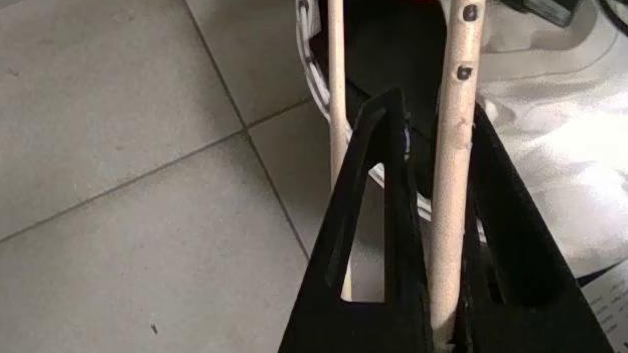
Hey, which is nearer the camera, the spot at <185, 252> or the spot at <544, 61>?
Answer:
the spot at <544, 61>
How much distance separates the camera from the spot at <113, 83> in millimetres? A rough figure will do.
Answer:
around 792 millimetres
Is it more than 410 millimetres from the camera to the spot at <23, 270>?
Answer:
yes
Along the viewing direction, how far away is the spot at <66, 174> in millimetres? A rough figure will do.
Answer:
around 781 millimetres
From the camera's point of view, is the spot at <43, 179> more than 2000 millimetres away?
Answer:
no
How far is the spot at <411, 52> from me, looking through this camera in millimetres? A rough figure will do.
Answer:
around 497 millimetres
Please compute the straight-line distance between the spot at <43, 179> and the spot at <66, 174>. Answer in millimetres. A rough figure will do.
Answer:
around 25 millimetres
